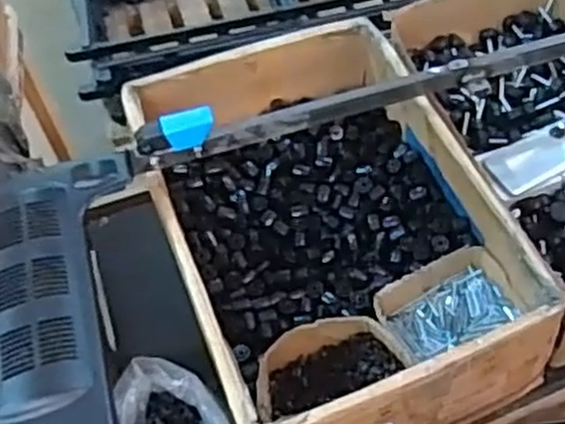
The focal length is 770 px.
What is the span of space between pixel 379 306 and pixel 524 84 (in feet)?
1.515

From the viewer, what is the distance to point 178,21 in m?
2.341

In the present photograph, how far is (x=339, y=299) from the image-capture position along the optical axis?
946 millimetres

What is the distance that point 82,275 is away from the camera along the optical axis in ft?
2.601

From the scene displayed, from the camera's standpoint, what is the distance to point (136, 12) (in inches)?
94.41

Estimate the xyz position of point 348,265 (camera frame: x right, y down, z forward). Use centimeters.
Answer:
(8.6, 6.7, 98.6)

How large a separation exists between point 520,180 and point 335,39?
13.05 inches

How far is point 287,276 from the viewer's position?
0.970 meters

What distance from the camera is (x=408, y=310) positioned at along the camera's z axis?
0.939 m

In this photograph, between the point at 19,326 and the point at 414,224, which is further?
the point at 414,224

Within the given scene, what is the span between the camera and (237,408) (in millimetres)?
749

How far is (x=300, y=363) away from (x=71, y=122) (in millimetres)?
1358

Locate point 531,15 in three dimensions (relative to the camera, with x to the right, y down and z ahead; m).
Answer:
(0.398, -0.317, 1.183)

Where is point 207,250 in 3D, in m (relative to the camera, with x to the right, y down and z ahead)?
(-0.088, 0.046, 0.987)

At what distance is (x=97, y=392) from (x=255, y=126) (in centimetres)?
34.2

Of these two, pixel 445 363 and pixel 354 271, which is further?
pixel 354 271

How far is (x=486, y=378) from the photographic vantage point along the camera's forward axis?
80.3 centimetres

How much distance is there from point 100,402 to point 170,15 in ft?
5.955

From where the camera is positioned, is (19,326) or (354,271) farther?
(354,271)

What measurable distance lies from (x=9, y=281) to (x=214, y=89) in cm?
38.3

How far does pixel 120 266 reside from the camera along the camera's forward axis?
112.8cm
